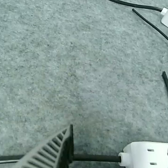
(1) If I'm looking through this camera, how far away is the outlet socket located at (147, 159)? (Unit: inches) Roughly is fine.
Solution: 7 in
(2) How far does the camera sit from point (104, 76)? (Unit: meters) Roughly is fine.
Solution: 0.25 m
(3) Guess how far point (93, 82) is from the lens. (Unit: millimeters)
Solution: 243 mm
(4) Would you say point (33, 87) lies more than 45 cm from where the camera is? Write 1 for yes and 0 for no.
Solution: 0
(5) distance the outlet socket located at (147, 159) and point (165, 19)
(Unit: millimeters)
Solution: 261 mm
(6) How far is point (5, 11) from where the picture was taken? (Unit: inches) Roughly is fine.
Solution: 11 in
